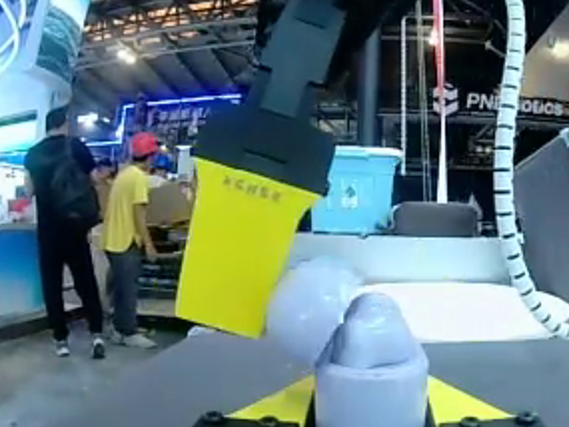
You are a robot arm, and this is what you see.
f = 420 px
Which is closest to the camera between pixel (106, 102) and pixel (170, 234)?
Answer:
pixel (170, 234)
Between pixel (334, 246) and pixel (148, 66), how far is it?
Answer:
5.90 metres
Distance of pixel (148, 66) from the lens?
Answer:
6.21 metres
